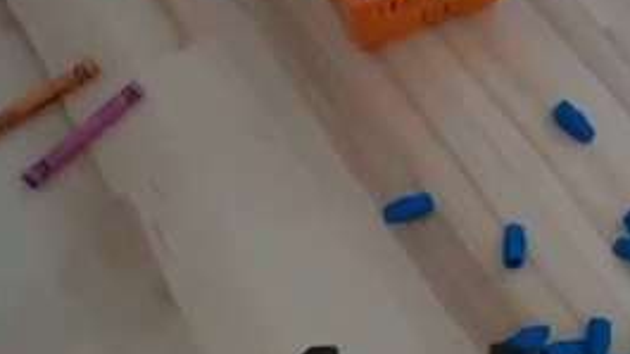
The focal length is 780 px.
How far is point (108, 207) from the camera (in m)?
0.40
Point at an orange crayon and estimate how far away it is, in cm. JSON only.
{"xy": [15, 112], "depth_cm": 41.8}
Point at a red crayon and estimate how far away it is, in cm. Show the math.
Location: (127, 98)
Edge pixels: (30, 183), (139, 88)
Apparent size = √((139 − 30)² + (183 − 88)²) = 145 px
Physical size ≈ 7.7 cm
Depth = focal length × physical size / apparent size = 780 × 7.7 / 145 = 41.4 cm
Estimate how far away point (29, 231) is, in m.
0.40
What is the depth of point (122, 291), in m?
0.38
